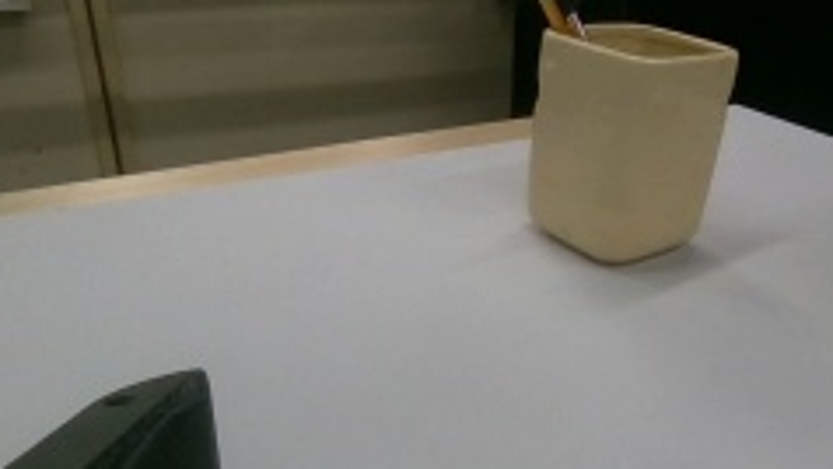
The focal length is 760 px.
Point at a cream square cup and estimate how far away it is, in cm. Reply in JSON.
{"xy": [635, 85], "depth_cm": 35.9}
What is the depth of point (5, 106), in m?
1.26
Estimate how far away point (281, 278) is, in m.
0.37
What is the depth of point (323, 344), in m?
0.33
